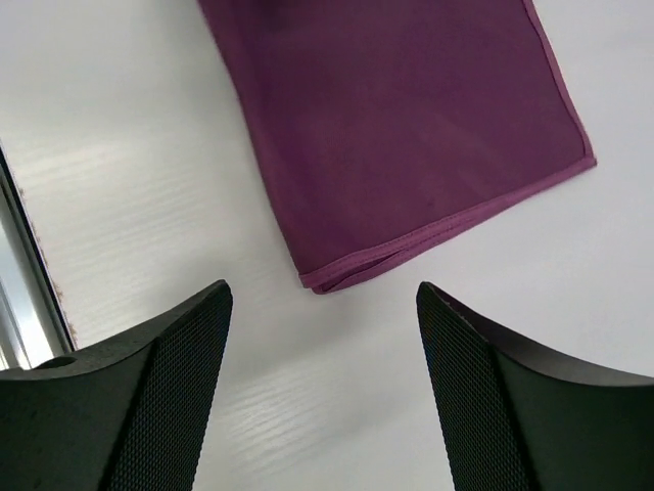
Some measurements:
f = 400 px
Prompt: how far between the spot at pixel x=532, y=359 and the spot at pixel x=92, y=81
[mm]
Response: 231 millimeters.

Prompt: What is the depth value of the spot at pixel x=302, y=271? [mm]
Response: 216 millimeters.

Prompt: distance from camera to the spot at pixel x=532, y=359? [mm]
Response: 80 millimeters.

Prompt: So how far is the spot at pixel x=534, y=392 from the spot at pixel x=27, y=167? [mm]
Response: 229 millimeters.

Prompt: The spot at pixel x=555, y=347 from the spot at pixel x=302, y=271, distance? [mm]
Response: 176 millimeters.

Prompt: Less than 100 millimeters between the lens and the spot at pixel x=92, y=81?
Response: No.

Prompt: How far is the spot at pixel x=534, y=392 from where the picture was taken? [mm]
Response: 65 millimeters.

Prompt: How far does the spot at pixel x=555, y=347 lie from the point of view of this shot? [mm]
Response: 259 millimeters.

